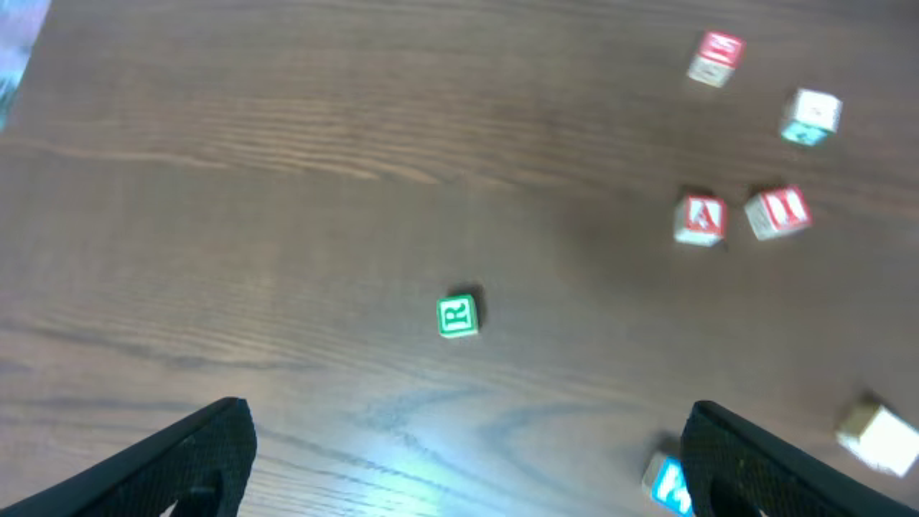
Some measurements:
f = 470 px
Determine the vertical component, in the gripper camera image, of the pale cube @ (876, 435)'s offset from the gripper's pointing line. [centimetres] Leave out the unit. Use signs: + is down.
=> 18.3
Say whether the red-bordered cube @ (700, 224) is less than 20 centimeters from the pincer tips. Answer yes or no.
=> no
Where's the pale cube @ (876, 435) relative to the claw, left or right?
=> right
